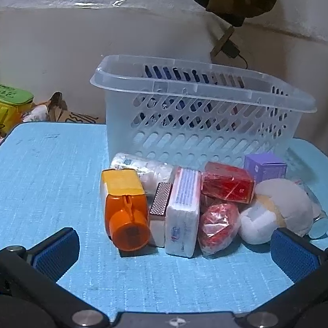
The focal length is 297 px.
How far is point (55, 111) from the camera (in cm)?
110.0
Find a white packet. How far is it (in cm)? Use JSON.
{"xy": [183, 213], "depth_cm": 23.5}
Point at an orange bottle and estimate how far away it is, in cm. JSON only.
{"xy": [125, 213], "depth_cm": 24.2}
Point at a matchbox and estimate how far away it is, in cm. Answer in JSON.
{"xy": [160, 209], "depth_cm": 25.7}
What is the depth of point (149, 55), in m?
1.077
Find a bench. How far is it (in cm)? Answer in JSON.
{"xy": [36, 179], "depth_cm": 33.4}
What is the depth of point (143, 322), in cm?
5.9
